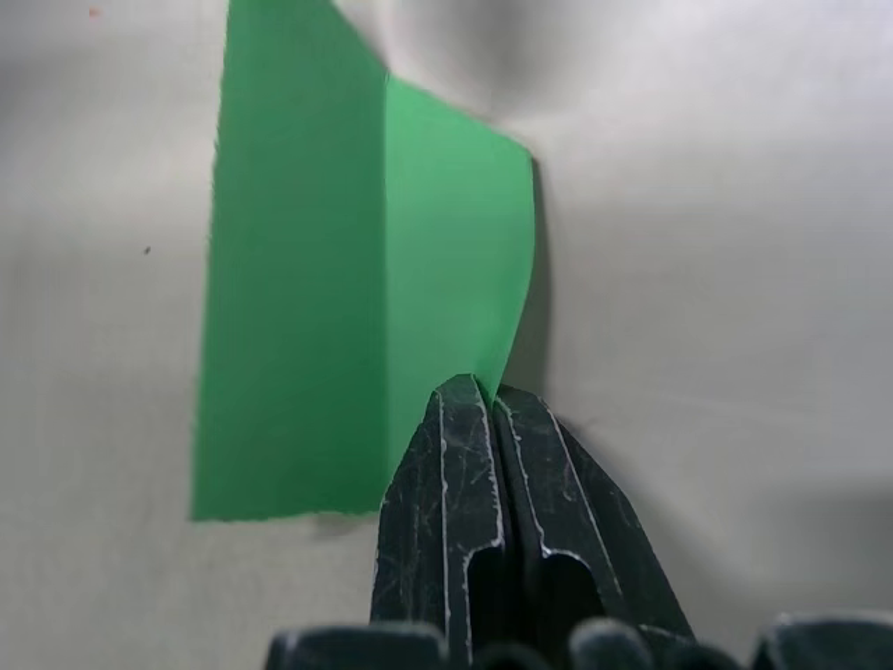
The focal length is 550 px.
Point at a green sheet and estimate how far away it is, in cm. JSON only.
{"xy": [370, 258], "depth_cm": 11.3}
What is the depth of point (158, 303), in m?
0.126
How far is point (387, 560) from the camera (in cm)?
6.1
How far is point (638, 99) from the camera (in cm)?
11.0
